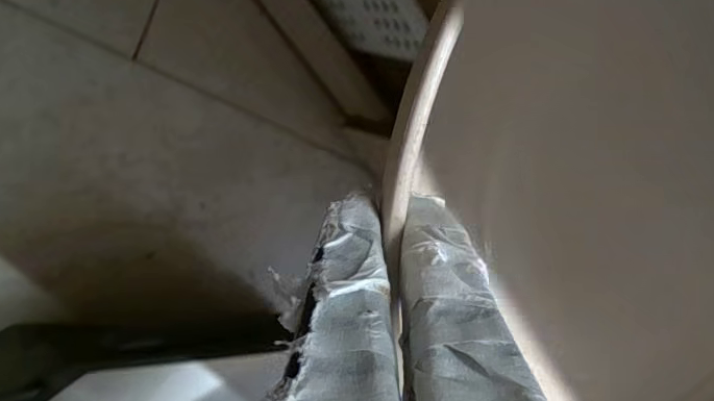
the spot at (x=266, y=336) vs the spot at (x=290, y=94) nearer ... spot at (x=266, y=336)
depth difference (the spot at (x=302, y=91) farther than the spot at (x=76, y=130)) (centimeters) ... 10.1
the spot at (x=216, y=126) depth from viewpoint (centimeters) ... 69.4
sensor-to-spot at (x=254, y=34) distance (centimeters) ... 69.4
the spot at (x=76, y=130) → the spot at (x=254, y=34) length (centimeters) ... 19.9
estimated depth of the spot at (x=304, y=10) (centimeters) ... 60.7
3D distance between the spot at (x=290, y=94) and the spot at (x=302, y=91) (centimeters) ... 1.5
